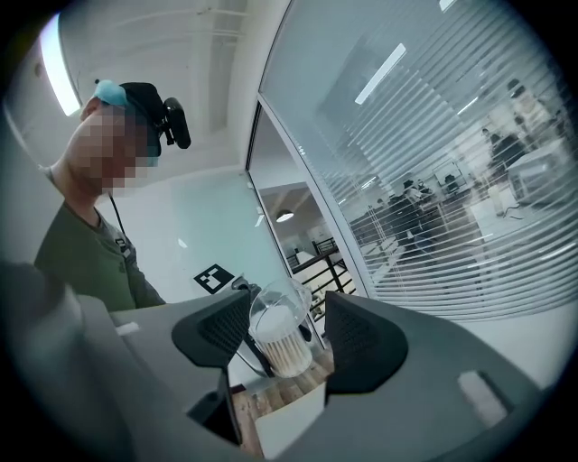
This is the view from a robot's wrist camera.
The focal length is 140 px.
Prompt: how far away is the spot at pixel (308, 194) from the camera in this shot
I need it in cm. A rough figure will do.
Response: 498 centimeters

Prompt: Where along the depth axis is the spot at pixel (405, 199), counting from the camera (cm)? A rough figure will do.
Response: 34 centimeters

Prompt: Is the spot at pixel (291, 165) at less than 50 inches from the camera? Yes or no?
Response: no

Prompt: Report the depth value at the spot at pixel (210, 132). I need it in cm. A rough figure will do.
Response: 172 centimeters

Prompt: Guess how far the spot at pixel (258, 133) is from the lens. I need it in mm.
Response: 1119 millimeters

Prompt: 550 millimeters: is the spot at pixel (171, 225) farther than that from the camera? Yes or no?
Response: yes

